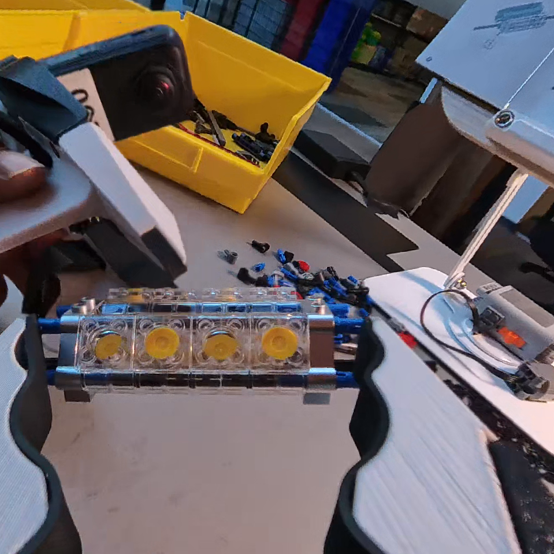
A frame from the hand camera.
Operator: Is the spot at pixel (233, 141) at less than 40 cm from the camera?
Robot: no
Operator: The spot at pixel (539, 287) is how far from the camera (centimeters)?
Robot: 293.3
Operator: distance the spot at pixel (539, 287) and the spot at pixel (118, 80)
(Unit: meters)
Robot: 3.092
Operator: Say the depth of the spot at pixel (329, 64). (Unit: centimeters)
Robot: 504.8
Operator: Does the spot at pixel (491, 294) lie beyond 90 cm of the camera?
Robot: no
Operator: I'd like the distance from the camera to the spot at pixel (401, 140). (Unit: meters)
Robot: 2.395
